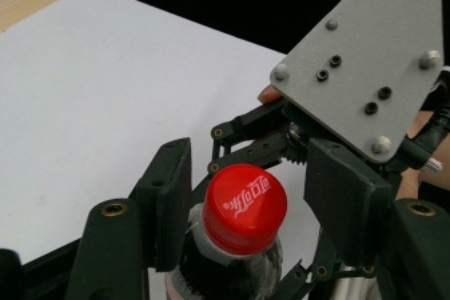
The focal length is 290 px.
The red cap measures three centimetres across.
